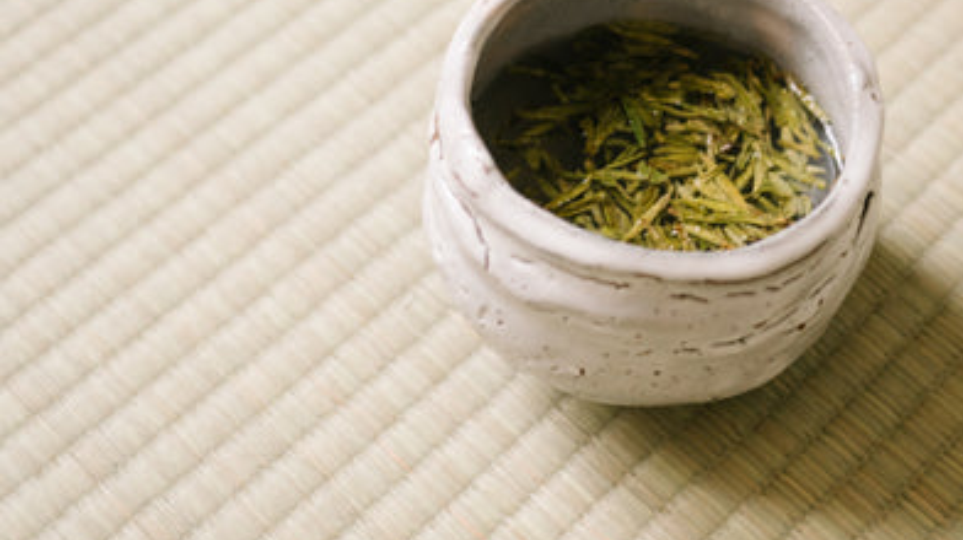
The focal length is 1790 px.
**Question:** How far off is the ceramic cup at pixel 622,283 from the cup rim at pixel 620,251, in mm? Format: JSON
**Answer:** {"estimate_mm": 9}

